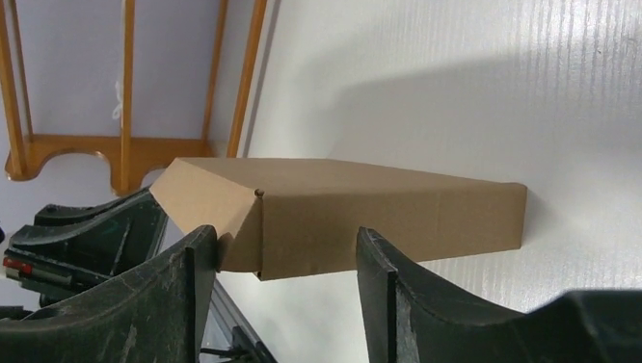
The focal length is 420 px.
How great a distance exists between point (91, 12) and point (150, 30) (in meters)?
0.086

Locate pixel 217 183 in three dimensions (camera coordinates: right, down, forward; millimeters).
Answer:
(-47, 1, 186)

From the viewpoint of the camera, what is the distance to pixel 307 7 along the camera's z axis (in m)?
0.401

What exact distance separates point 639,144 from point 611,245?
0.130 feet

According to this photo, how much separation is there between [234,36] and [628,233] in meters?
0.559

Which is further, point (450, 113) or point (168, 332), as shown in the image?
point (450, 113)

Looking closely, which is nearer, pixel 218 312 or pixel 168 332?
pixel 168 332

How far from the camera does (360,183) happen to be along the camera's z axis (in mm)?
182

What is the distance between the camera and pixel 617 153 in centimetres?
16.5

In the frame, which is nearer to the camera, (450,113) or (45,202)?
(450,113)

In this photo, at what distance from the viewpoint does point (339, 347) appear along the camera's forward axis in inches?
13.82

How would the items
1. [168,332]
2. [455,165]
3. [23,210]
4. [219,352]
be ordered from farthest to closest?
1. [23,210]
2. [219,352]
3. [455,165]
4. [168,332]

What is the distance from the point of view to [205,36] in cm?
68.3

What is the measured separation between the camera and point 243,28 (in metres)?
0.568

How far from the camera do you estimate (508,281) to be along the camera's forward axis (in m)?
0.207

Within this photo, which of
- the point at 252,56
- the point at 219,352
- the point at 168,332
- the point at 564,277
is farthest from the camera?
the point at 219,352

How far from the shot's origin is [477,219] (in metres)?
0.188

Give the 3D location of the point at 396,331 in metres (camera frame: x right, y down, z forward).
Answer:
(0.016, 0.031, 0.088)

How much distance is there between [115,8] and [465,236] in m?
0.637

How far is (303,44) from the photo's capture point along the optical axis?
413 mm

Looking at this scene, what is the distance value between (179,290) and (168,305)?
10 millimetres

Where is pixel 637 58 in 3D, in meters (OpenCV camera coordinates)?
(0.117, -0.046, 0.159)

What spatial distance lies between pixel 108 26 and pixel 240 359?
522 millimetres
